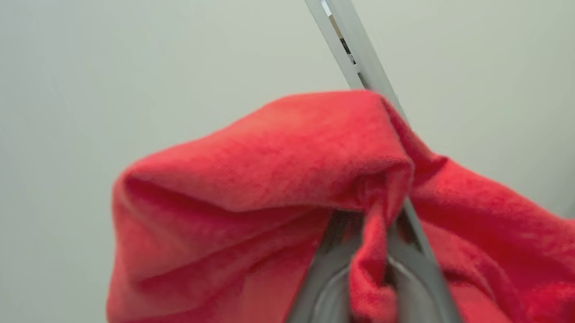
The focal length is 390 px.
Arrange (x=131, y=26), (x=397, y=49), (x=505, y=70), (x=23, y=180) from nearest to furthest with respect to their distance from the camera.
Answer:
(x=23, y=180), (x=131, y=26), (x=397, y=49), (x=505, y=70)

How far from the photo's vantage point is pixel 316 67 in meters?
0.606

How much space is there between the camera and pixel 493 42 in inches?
32.71

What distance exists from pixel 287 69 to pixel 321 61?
6.4 centimetres

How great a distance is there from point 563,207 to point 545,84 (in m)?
0.337

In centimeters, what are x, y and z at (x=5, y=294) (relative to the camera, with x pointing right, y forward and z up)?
(-27.2, 41.2, -13.0)

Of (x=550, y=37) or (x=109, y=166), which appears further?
(x=550, y=37)

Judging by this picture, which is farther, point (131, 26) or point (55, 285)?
point (131, 26)

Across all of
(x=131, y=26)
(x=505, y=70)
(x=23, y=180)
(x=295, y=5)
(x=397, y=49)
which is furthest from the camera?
(x=505, y=70)

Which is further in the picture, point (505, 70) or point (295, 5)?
point (505, 70)

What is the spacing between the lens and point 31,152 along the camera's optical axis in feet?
1.423

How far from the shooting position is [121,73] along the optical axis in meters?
0.480

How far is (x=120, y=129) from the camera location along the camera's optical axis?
47.4 centimetres

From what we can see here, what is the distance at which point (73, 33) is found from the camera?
0.462 m

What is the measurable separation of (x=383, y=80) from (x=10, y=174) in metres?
0.538

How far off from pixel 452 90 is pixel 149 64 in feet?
1.855

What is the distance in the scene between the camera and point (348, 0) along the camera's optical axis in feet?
2.136

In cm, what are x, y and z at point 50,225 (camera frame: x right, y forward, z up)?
(-24.1, 43.5, -6.7)

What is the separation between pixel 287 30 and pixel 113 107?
10.42 inches

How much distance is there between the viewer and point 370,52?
669 millimetres

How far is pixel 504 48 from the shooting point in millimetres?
849

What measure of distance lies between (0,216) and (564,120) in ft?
3.888

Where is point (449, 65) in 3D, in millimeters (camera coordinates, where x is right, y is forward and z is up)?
(336, 753, 203)
